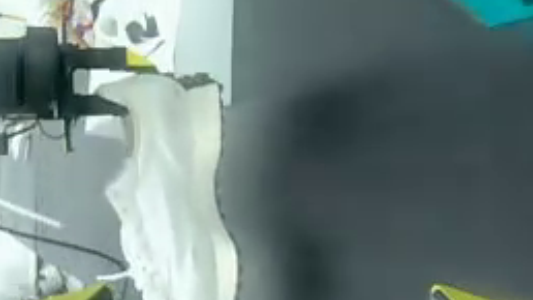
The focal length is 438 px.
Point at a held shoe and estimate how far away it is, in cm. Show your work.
Position in the image: (172, 214)
Edge pixels: (119, 219), (218, 208)
Size in the image = √((218 - 119)² + (219 - 208)²) = 100 px
Actual size ≈ 9.8 cm
Depth = focal length · actual size / size in the image = 438 · 9.8 / 100 = 42.9 cm
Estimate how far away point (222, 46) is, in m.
0.64
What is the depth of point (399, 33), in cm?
43.0
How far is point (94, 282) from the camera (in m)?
1.02
